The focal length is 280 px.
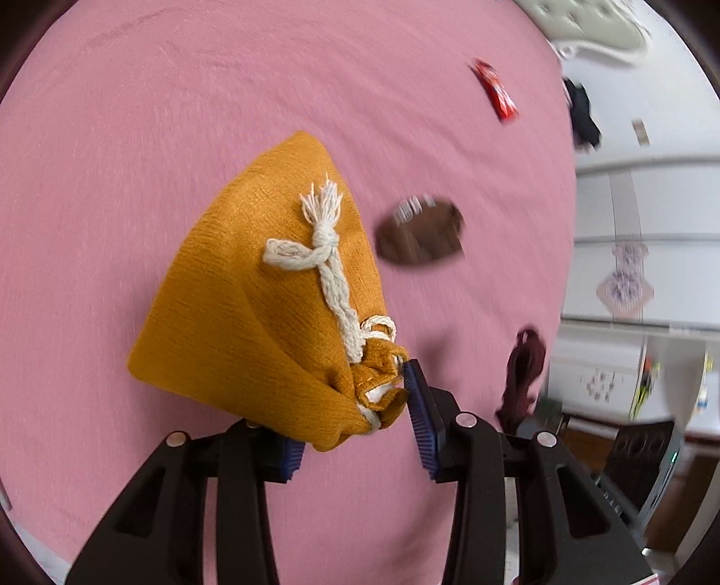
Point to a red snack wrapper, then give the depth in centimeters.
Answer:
(495, 90), 26.3 centimeters

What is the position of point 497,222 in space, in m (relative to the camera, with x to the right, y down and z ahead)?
(0.155, -0.091, 0.279)

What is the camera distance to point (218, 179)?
13.9 cm

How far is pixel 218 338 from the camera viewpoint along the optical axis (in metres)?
0.069

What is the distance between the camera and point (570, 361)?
1.237 meters

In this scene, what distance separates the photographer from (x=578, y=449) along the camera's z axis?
1694 mm

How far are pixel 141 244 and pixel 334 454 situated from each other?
0.194 m

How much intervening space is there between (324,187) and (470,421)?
94 millimetres

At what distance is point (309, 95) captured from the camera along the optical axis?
0.163 m

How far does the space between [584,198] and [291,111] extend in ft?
6.523

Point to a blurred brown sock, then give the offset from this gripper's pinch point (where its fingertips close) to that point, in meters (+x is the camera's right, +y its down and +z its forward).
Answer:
[421,236], offset (0.046, -0.086, 0.076)

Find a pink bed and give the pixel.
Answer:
(135, 135)

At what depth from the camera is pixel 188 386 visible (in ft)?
0.224

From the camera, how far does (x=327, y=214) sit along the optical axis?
0.092 meters

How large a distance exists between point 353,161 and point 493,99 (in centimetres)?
27.7

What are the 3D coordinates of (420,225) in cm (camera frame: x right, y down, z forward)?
(4.6, -6.1, 20.8)

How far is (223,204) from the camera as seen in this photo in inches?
2.86

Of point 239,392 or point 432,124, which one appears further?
point 432,124

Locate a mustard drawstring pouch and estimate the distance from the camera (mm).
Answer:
(266,311), 80 mm

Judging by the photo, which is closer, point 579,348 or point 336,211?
point 336,211

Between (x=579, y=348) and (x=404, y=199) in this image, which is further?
(x=579, y=348)
